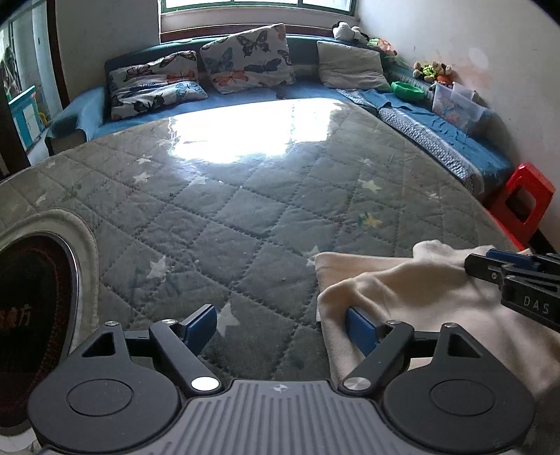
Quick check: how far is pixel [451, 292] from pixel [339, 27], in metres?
2.423m
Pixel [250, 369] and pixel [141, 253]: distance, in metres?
Around 0.136m.
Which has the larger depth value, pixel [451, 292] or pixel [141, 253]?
Pixel [141, 253], it's more distant.
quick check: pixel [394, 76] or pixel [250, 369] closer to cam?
pixel [250, 369]
